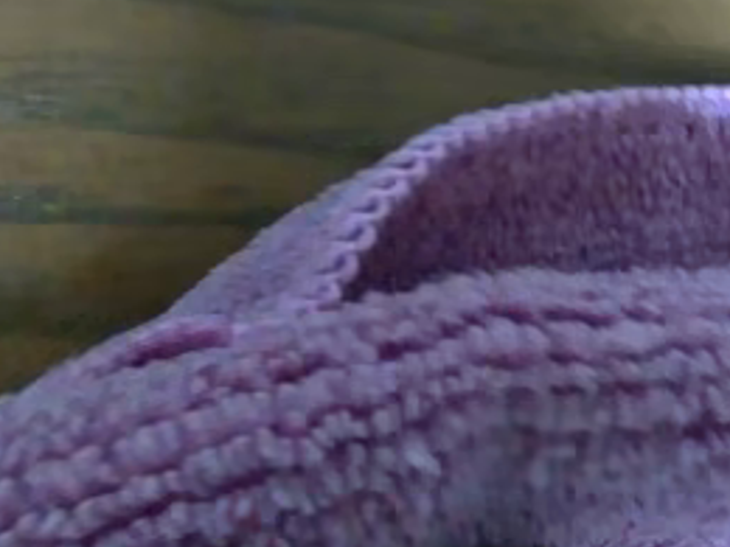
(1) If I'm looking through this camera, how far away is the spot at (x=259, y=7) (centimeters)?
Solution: 9.5 cm.
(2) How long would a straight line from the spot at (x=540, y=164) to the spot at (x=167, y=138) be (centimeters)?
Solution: 3.8 cm.
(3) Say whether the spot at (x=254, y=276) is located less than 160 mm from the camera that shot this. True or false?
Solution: True.
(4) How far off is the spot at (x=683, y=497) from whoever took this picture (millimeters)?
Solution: 86 mm.
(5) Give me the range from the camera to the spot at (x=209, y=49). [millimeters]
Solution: 94 mm.
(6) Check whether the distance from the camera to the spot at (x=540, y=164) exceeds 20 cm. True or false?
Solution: False.
